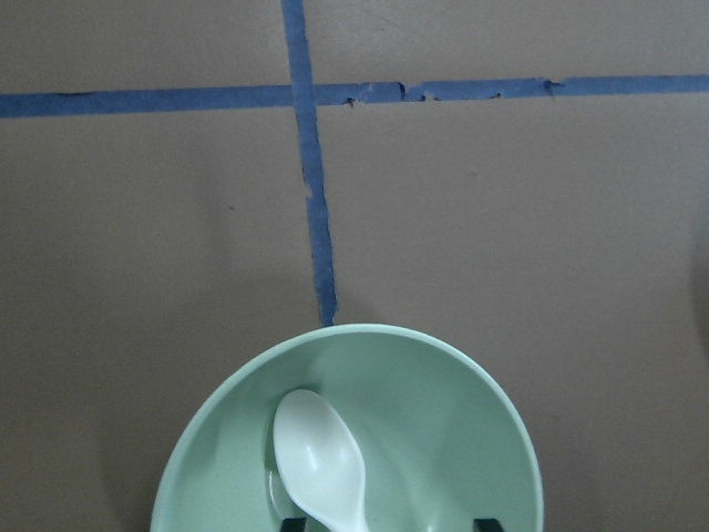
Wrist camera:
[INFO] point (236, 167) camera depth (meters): 0.226
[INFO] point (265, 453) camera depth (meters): 0.212
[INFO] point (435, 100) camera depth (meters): 0.250
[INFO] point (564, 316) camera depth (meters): 0.258
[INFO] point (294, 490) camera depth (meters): 0.211
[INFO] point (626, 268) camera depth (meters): 0.268
